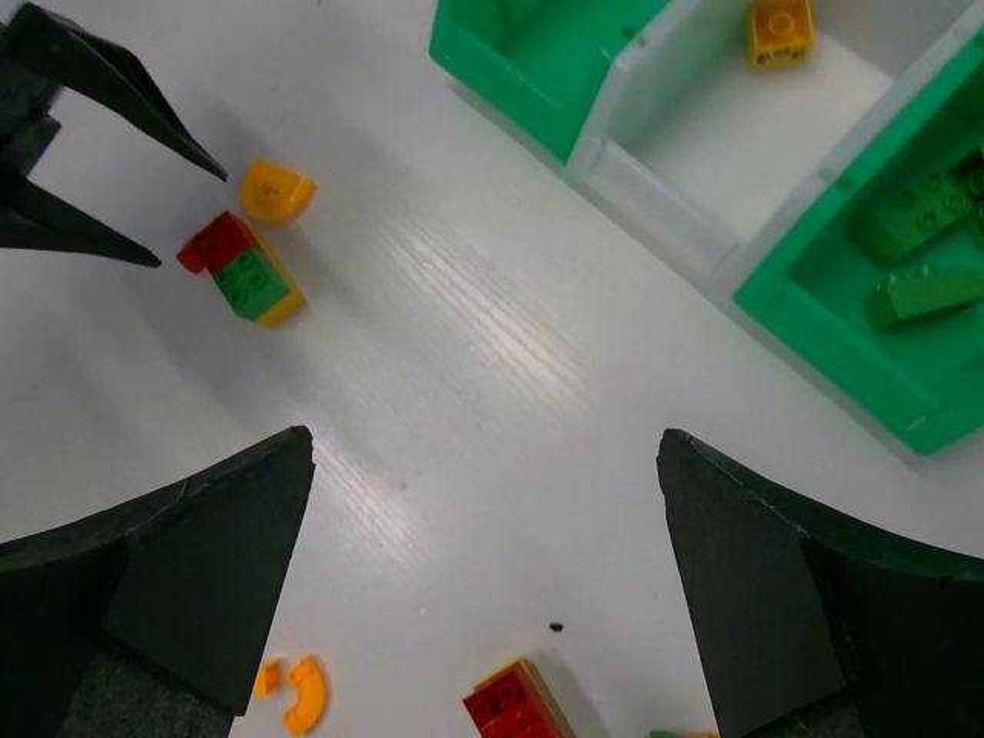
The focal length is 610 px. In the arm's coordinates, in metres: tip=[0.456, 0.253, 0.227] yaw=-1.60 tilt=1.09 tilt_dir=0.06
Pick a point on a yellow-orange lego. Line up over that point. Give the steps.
Yellow-orange lego: at (780, 22)
Spot straight below the gripper: (563, 471)
Gap right in the image ≈ 0.135 m
Gap up in the image ≈ 0.256 m
Image right, in the arm's axes = (cos(yaw), sin(yaw)) = (cos(-1.60), sin(-1.60)) = (-0.029, -1.000)
Image up, in the arm's axes = (-sin(yaw), cos(yaw)) = (1.000, -0.029)
Move = gap right · image right + gap up · image up = 0.135 · (-0.029, -1.000) + 0.256 · (1.000, -0.029) = (0.252, -0.142) m
Target = tip + move = (0.456, 0.253) + (0.252, -0.142) = (0.708, 0.111) m
Distance to move = √(0.252² + (-0.142)²) = 0.289 m
Lined up before moving (within 0.02 m)? 0.289 ≥ 0.02, so no
